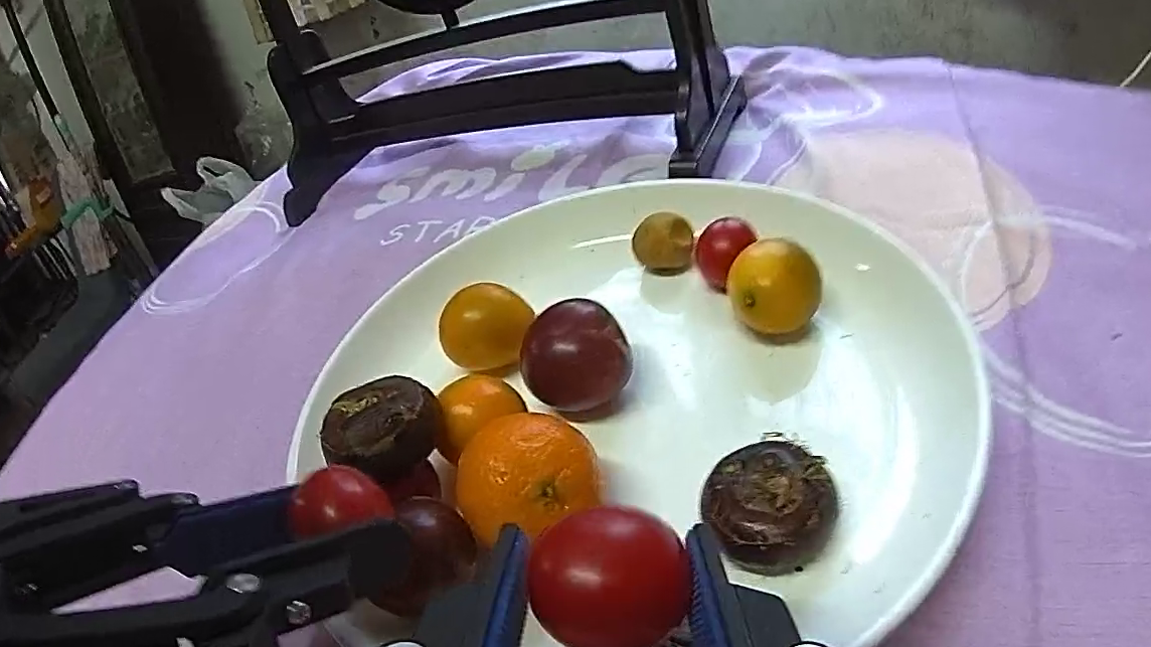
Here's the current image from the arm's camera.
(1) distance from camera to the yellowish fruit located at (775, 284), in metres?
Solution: Depth: 0.224 metres.
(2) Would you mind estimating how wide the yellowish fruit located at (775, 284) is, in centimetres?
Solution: Probably around 3.7 centimetres.
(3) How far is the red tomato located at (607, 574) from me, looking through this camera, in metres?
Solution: Looks like 0.101 metres.
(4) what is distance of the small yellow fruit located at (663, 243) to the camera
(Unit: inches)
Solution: 10.8 inches from the camera.
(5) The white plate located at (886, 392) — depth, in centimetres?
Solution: It's 20.8 centimetres away.
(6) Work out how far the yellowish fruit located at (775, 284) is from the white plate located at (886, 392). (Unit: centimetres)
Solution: roughly 5.8 centimetres
